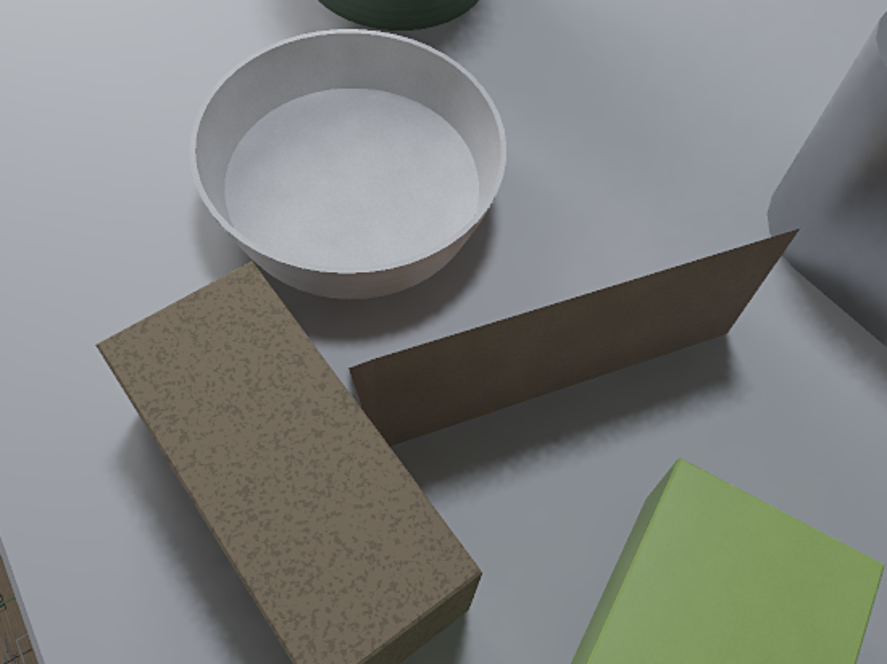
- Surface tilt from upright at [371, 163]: 90°
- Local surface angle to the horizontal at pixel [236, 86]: 77°
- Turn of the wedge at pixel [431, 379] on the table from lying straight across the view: 20°
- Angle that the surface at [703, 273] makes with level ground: 90°
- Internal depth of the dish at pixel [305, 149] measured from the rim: 1 inch
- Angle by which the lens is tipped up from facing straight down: 28°
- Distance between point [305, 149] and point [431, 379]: 5 inches
